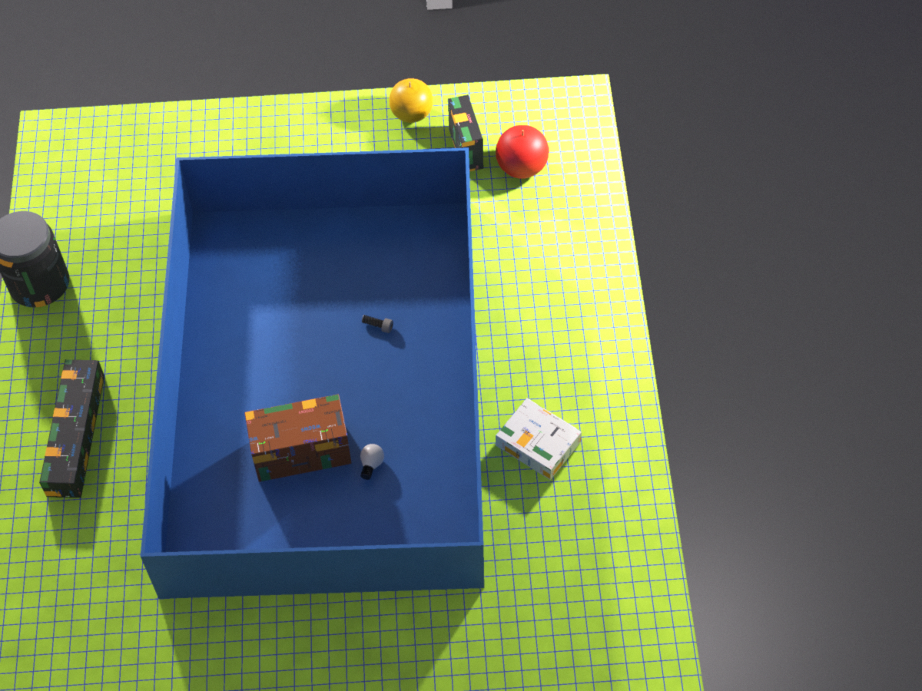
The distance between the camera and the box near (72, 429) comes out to 6.7 feet.
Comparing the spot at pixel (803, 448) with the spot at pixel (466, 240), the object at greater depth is the spot at pixel (803, 448).
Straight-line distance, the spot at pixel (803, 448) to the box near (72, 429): 5.1 feet.
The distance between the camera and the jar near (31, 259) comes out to 7.0 feet.
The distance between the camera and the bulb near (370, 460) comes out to 6.7 feet.
